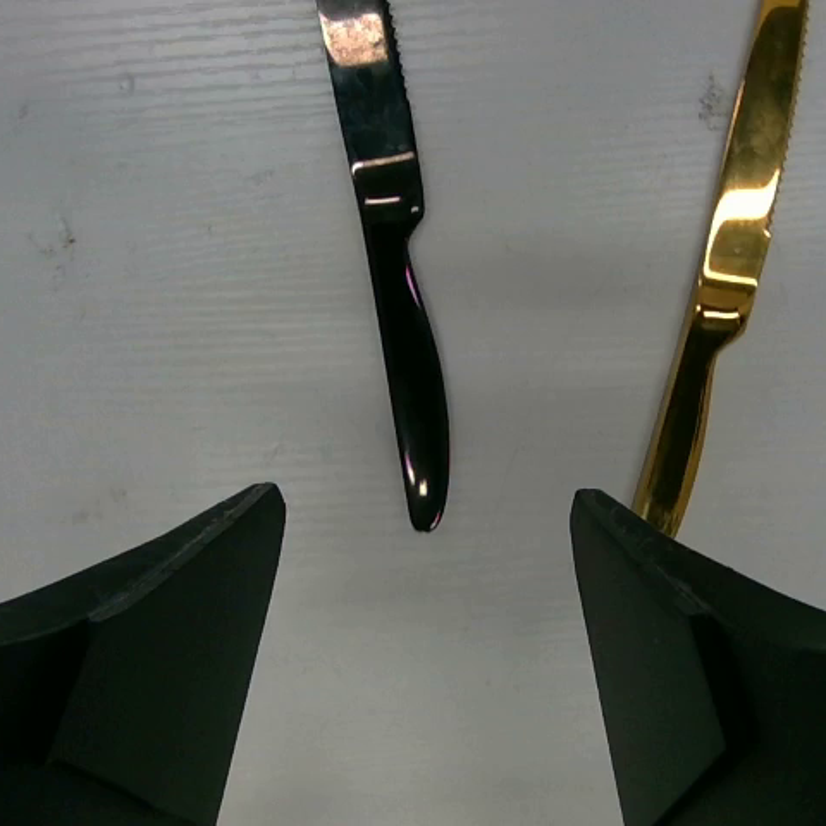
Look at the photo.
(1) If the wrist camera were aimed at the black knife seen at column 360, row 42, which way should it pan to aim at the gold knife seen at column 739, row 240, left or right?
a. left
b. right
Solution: b. right
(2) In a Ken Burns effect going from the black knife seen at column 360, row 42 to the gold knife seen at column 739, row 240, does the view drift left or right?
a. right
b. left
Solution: a. right
